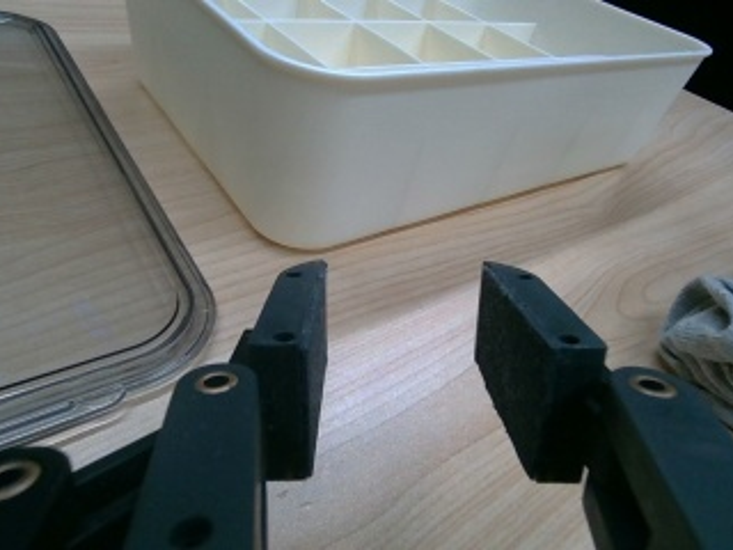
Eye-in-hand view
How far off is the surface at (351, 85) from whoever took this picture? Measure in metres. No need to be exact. ~0.15 metres.
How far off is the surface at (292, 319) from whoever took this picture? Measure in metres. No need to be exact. ~0.08 metres.
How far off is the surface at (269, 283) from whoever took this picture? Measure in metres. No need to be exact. ~0.18 metres.
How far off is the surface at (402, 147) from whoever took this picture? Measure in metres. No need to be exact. ~0.18 metres.
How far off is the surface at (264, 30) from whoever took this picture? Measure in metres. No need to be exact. ~0.25 metres.
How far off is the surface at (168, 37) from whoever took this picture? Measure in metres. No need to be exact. ~0.21 metres.
